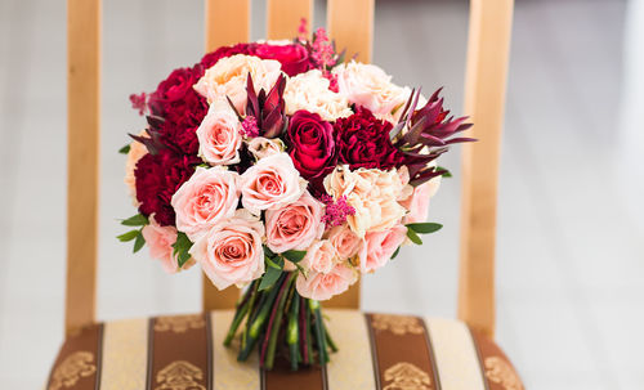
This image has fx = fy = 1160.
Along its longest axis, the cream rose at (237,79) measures 7.1 cm.
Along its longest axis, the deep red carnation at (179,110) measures 6.8 cm.
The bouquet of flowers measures 26.6 cm across.
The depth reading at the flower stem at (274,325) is 101.4 cm.
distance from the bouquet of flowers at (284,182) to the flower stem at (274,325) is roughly 18.6 cm
